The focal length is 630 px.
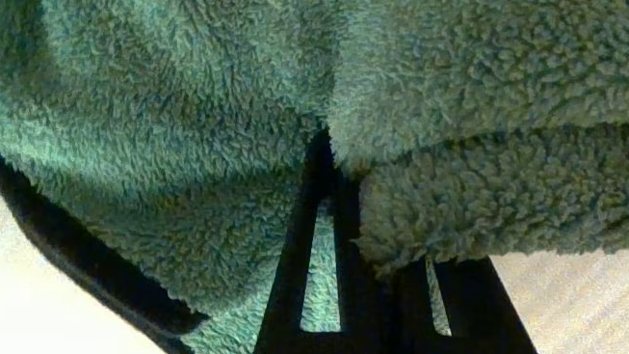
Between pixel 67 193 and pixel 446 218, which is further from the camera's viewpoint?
pixel 67 193

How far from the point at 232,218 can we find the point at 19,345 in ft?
0.300

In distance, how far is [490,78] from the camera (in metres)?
0.094

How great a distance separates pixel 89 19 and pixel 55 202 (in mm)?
44

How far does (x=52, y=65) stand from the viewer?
0.442ft

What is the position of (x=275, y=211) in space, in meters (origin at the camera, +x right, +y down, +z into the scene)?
(-0.009, 0.008, 0.139)

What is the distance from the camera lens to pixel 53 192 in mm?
144

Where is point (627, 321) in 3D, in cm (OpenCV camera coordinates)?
(8.5, 3.9, 17.0)

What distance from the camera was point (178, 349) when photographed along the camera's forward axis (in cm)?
15.8

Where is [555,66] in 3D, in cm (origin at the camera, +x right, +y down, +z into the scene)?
(3.5, -1.6, 9.2)

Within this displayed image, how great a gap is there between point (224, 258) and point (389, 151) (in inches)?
2.26

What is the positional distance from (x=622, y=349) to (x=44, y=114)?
6.32 inches

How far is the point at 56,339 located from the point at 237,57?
110 mm

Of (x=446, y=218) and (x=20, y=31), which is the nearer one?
(x=446, y=218)

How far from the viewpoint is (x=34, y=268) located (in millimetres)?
175

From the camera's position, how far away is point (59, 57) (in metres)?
0.134

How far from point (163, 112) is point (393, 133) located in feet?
0.185

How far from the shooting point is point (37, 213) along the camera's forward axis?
144mm

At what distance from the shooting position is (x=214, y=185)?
5.55 inches

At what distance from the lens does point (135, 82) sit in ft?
0.434
